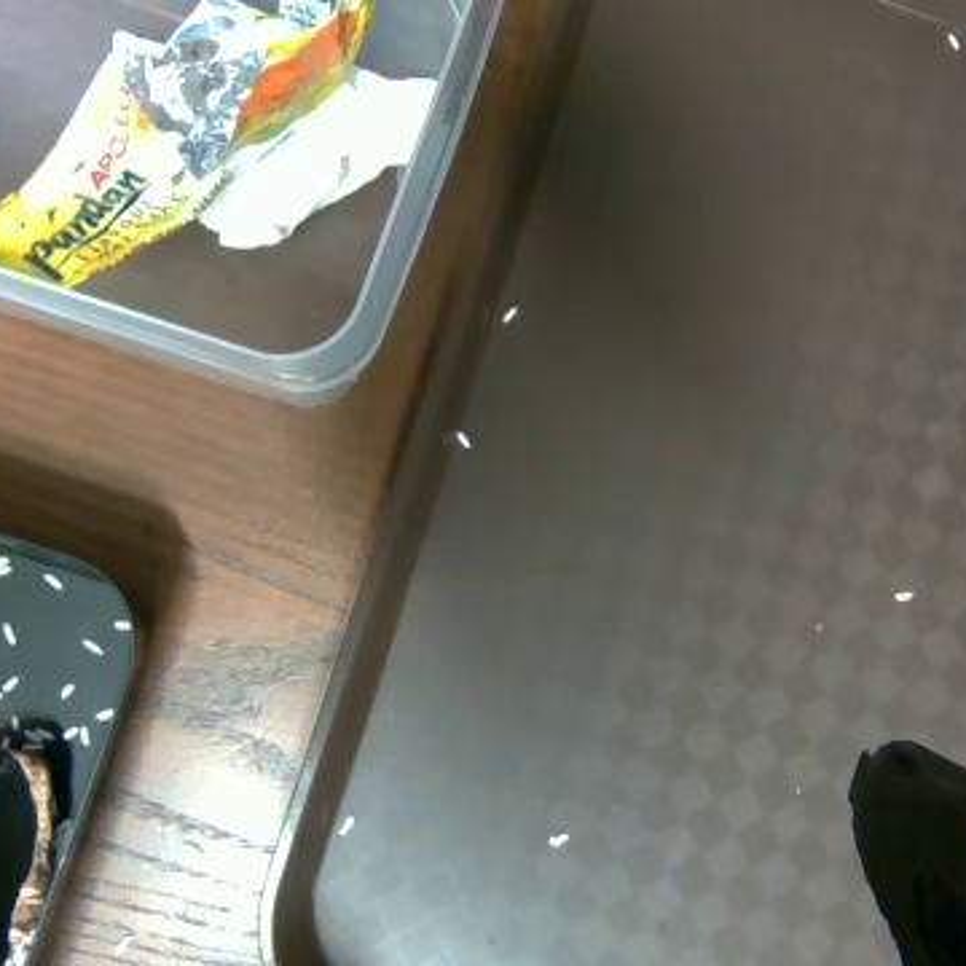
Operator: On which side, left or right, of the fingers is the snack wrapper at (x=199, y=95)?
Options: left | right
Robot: left
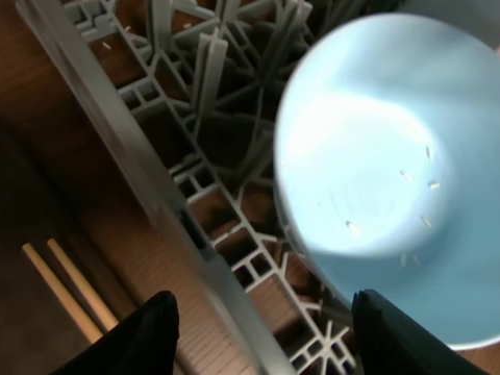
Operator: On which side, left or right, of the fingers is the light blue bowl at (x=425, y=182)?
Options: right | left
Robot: right
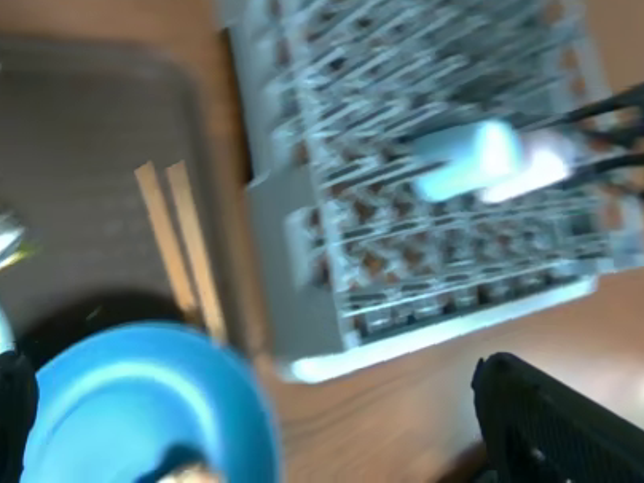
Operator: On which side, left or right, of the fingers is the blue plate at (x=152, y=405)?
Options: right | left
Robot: left
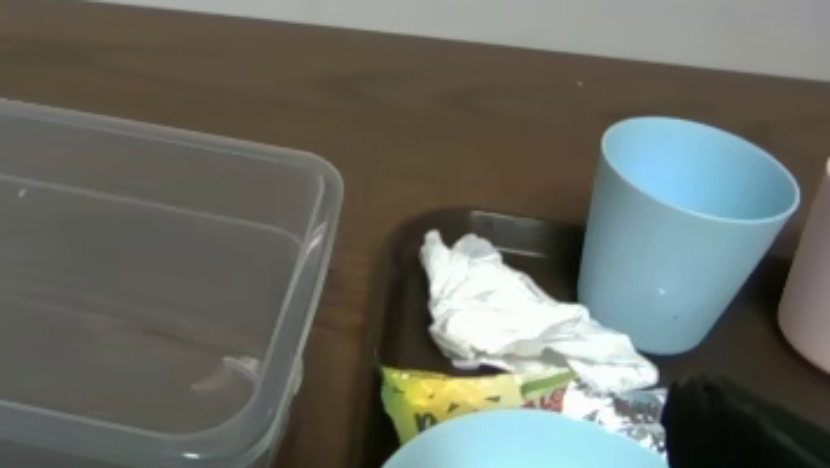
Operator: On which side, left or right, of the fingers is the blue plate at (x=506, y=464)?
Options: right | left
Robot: right
